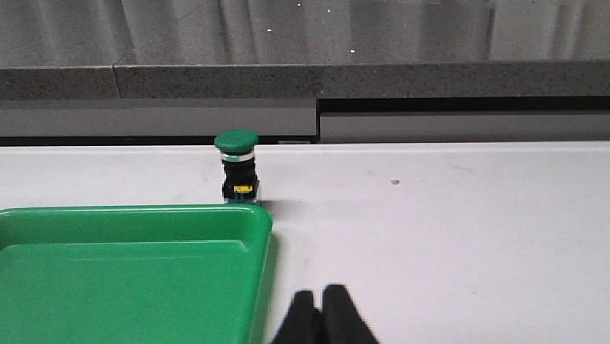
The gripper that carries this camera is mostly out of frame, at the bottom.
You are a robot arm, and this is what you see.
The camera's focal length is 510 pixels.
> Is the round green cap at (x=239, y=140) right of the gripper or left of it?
left
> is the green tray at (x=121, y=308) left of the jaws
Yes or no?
Yes.
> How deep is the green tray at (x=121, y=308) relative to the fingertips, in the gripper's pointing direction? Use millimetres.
219
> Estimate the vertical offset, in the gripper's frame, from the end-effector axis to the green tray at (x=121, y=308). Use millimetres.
down by 142
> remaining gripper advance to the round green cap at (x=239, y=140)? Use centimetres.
32.7
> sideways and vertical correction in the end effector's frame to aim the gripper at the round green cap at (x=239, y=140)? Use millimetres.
left by 71; down by 47
